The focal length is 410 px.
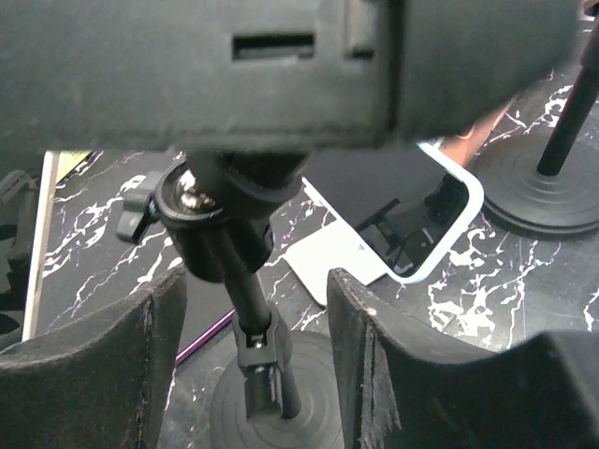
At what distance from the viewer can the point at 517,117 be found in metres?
0.42

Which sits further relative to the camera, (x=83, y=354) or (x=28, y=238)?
(x=28, y=238)

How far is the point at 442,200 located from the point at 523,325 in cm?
12.8

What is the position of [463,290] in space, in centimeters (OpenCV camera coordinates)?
(12.3, 5.0, 31.2)

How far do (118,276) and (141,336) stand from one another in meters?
0.30

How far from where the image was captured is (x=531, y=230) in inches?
12.82

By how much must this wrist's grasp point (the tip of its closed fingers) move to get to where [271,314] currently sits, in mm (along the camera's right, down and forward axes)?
(6, 16, 7)

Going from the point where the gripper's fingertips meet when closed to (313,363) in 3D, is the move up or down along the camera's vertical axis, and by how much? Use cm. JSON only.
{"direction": "down", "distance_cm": 8.0}

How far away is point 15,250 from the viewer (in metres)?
0.17

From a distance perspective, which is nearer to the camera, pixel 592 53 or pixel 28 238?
pixel 28 238

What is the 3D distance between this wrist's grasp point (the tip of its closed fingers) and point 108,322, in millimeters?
65

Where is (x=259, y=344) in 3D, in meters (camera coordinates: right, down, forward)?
(-0.015, 0.044, 0.148)

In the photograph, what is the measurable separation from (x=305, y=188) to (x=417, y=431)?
34.3 centimetres

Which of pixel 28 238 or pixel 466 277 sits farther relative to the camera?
pixel 466 277

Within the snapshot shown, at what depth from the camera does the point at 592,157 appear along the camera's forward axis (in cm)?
35.3

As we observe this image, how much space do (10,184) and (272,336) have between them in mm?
128

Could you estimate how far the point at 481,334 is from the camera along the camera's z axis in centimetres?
29.0

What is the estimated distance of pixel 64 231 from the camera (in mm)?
412

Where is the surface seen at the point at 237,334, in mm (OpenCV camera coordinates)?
(-24, 42, 153)

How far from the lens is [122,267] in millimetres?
372

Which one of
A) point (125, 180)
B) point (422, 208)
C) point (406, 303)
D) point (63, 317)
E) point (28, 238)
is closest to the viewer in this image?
point (28, 238)

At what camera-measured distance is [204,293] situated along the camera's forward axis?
1.092 ft

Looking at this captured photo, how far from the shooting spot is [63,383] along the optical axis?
6.0cm

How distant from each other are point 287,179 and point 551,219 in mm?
307

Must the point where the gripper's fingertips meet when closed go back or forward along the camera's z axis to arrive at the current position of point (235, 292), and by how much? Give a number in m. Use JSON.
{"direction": "back", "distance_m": 0.018}

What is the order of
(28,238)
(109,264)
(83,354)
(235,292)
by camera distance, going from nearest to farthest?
1. (83,354)
2. (235,292)
3. (28,238)
4. (109,264)

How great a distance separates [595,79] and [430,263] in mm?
166
